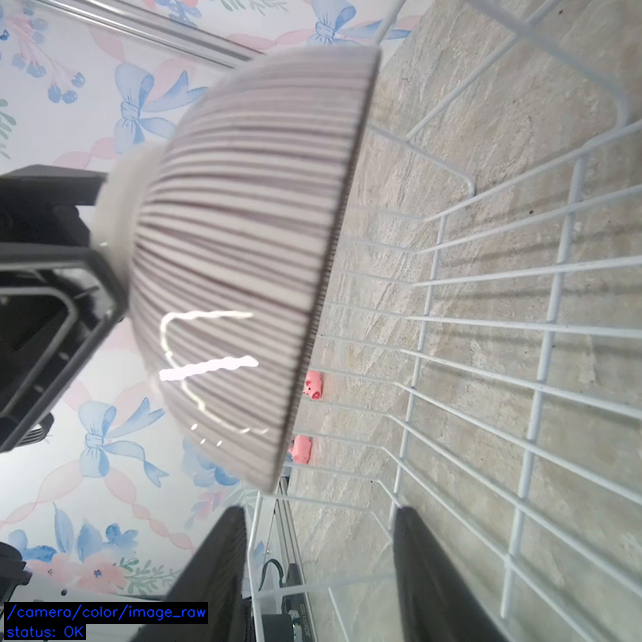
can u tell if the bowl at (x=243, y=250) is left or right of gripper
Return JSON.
{"answer": "left"}
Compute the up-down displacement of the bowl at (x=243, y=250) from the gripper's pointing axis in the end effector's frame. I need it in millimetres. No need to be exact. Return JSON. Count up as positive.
{"up_mm": 71}
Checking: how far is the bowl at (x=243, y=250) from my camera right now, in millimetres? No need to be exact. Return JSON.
{"answer_mm": 58}
